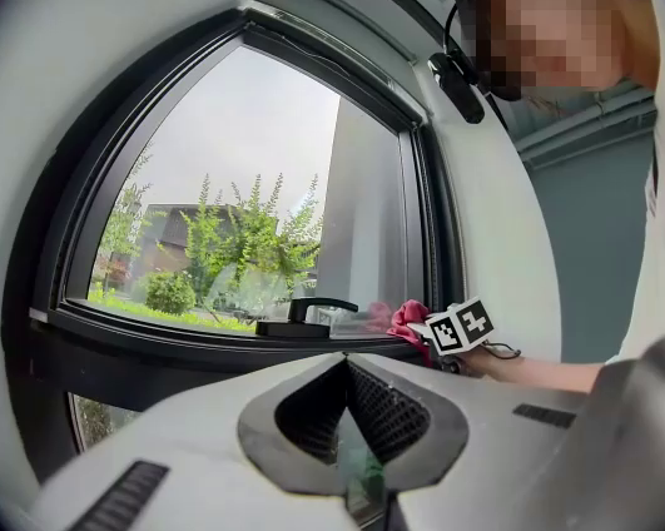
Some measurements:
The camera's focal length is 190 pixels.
the point at (437, 209) camera distance	50 centimetres.
depth reading for the cloth at (406, 314)	42 centimetres.
closer to viewer the point at (194, 356) vs the point at (484, 318)	The point at (194, 356).
estimated depth of the point at (455, 226)	46 centimetres.
